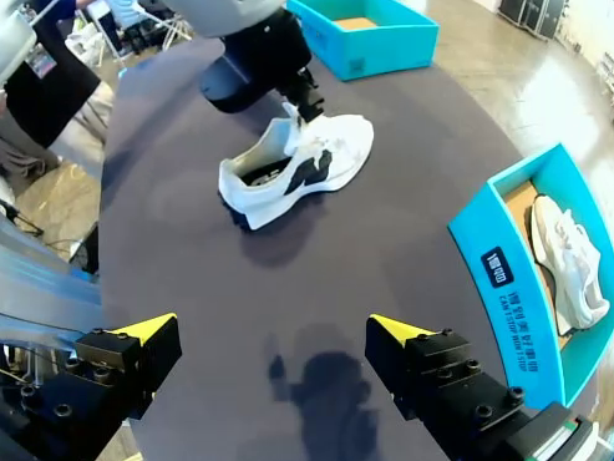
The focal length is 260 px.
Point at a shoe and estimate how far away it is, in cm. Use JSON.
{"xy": [299, 160], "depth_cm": 36.5}
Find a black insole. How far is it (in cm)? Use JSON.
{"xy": [254, 176], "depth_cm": 42.0}
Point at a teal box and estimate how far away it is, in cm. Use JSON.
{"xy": [476, 236], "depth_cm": 30.2}
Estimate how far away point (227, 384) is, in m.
0.34
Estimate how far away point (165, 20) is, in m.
1.91
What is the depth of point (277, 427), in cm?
29.8
